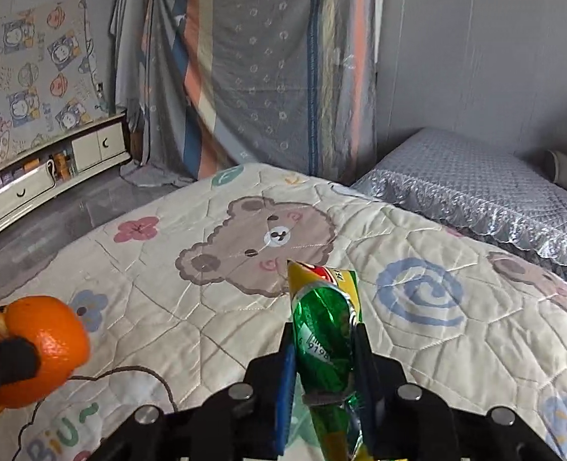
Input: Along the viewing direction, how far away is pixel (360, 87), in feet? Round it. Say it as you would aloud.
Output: Four feet
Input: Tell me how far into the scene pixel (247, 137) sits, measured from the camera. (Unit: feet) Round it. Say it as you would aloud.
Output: Six feet
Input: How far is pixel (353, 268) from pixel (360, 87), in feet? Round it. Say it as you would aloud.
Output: Four feet
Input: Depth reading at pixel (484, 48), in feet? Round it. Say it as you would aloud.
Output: Four feet
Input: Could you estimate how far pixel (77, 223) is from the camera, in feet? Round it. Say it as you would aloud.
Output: Six feet
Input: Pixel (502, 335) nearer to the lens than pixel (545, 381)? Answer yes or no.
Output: No
